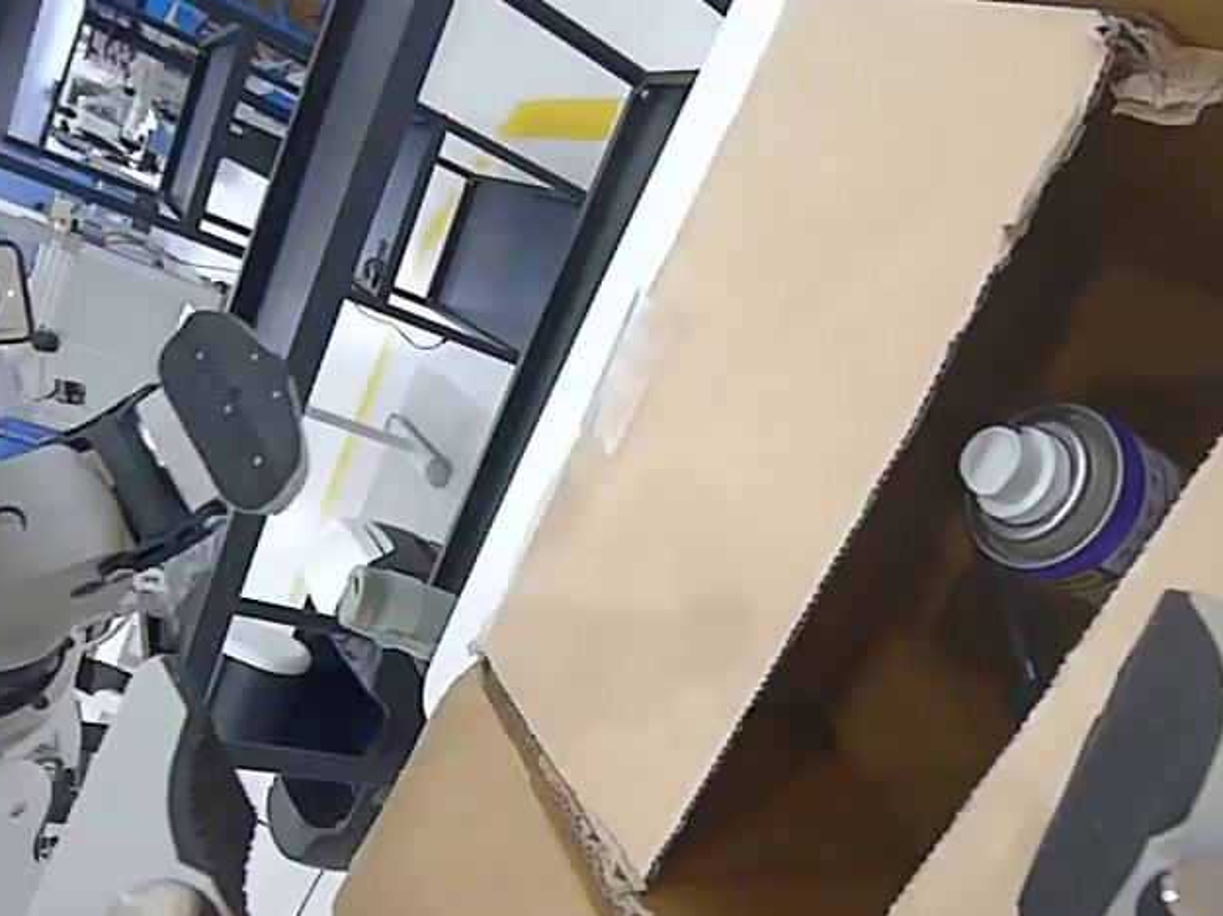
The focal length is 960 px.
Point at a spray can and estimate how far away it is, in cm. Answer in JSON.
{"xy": [1069, 495], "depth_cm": 22.4}
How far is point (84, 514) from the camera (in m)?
0.27
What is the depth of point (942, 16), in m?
0.22
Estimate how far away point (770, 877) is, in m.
0.28
